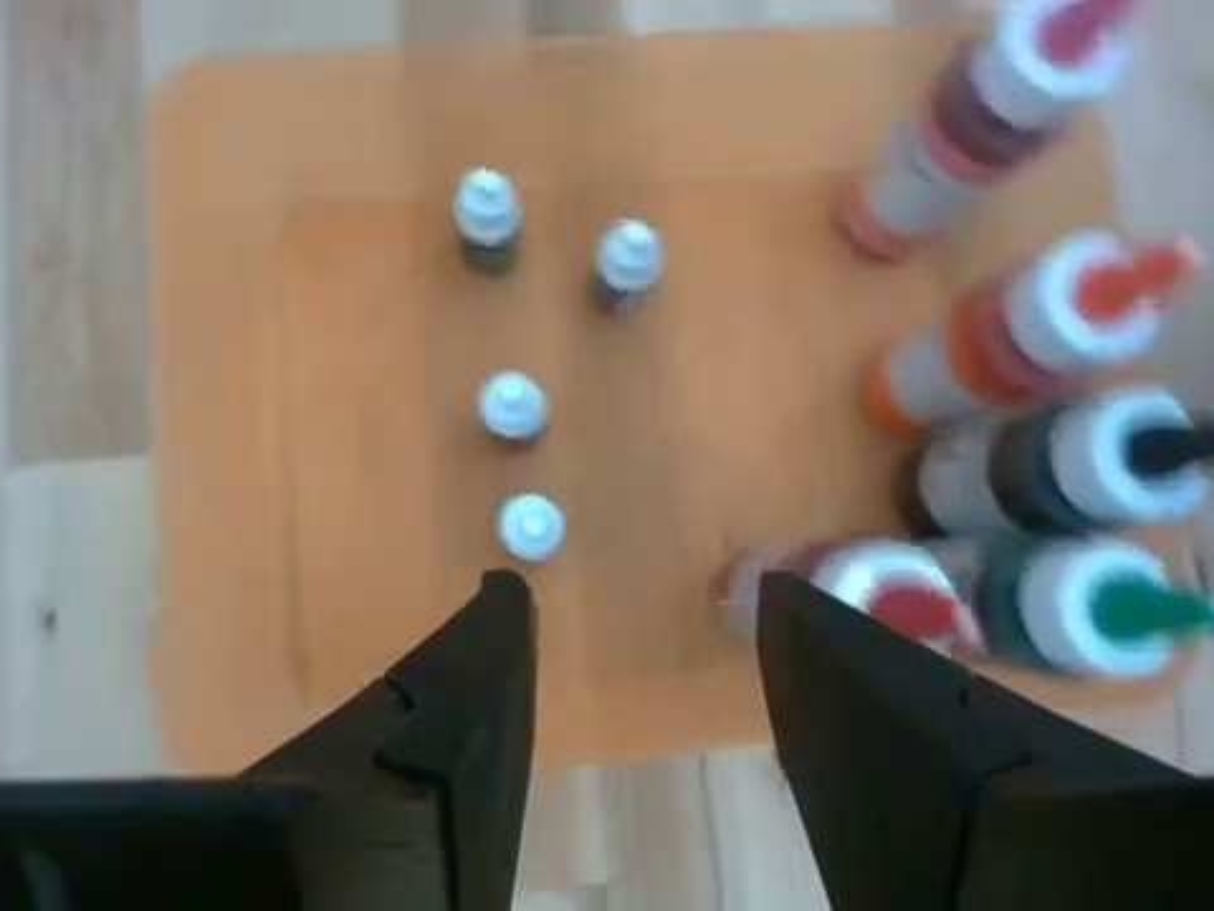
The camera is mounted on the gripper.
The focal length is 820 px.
Prompt: If the robot pushed the white cap at pixel <529, 517> sideways toward the bottle at pixel <1017, 79>, would it push to the left or right, as seen by the camera?
1) left
2) right
Response: 2

Prompt: Suppose the bottle at pixel <1017, 79> gets towed away from the white cap at pixel <529, 517>. Which side of the bottle at pixel <1017, 79> is at the back, right or left?
1) right
2) left
Response: 2

Prompt: Dragging the orange translucent tray at pixel <332, 330> to the left in the image: toward the centre or away from the centre?
1) toward the centre
2) away from the centre
Response: 2

